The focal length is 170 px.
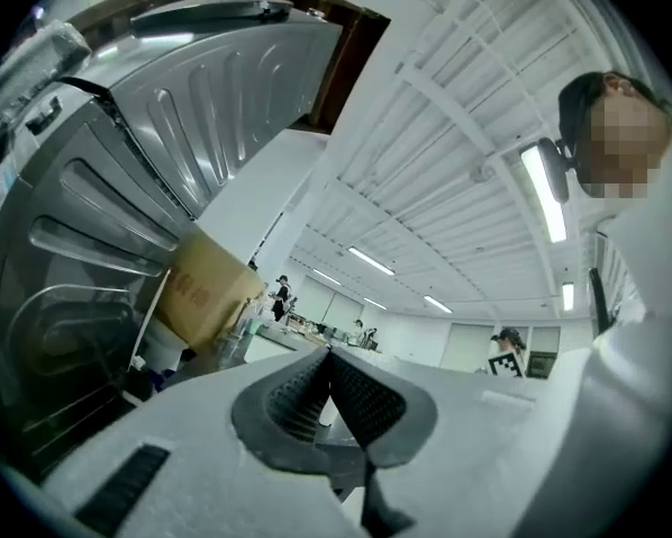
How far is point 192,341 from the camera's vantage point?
0.56m

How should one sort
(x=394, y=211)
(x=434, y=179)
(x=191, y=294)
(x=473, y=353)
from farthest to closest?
1. (x=473, y=353)
2. (x=394, y=211)
3. (x=434, y=179)
4. (x=191, y=294)

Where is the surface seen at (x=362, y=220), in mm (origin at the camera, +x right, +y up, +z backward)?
(491, 903, -3046)

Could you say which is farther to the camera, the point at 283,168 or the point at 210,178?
the point at 283,168

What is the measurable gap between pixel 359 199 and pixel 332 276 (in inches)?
106.81

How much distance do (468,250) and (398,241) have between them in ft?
4.15

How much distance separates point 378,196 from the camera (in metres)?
2.38

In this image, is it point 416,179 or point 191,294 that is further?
point 416,179

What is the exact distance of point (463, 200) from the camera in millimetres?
1792

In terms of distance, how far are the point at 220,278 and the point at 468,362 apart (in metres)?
5.85

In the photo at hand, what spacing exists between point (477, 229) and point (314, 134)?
2.53 m

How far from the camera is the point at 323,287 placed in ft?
16.29

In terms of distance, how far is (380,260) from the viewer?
4194 mm

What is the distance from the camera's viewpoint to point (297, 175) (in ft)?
4.97

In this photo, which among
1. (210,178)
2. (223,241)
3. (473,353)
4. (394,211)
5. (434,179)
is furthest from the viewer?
(473,353)

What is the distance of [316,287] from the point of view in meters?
4.90

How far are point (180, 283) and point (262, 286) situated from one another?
0.42 meters

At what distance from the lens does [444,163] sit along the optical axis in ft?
4.96

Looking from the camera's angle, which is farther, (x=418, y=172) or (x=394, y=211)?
(x=394, y=211)

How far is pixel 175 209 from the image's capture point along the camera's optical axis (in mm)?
339

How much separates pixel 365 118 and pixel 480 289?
424.4cm

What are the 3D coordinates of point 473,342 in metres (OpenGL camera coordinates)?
(3.935, -2.109, -3.908)

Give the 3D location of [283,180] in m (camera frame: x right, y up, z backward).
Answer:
(-0.490, 0.838, -1.449)
